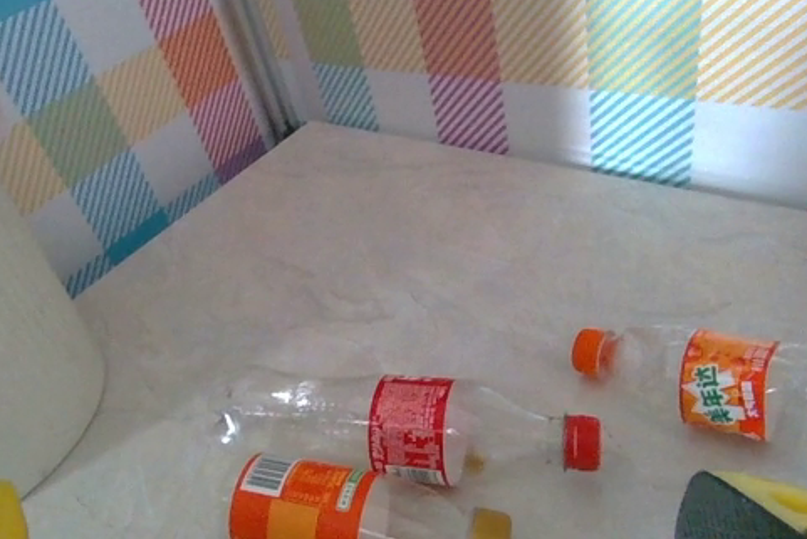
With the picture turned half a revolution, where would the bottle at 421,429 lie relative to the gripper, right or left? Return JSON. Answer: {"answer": "left"}
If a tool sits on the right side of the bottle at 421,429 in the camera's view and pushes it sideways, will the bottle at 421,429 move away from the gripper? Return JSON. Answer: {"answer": "no"}
